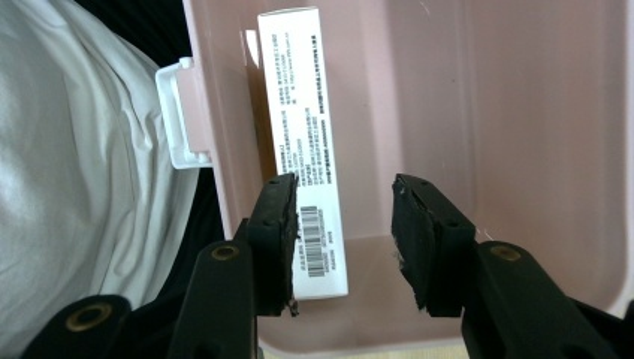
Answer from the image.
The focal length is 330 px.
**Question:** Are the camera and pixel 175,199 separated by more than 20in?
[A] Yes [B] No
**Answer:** [B] No

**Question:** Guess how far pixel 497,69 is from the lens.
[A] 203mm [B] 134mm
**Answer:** [A] 203mm

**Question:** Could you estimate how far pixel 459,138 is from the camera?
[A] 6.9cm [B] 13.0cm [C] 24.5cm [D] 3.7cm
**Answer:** [C] 24.5cm

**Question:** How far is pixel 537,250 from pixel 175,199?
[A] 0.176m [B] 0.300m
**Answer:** [B] 0.300m

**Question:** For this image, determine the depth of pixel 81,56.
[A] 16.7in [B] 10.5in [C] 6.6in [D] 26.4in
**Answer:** [B] 10.5in

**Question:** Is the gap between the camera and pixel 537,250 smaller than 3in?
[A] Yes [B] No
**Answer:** [B] No

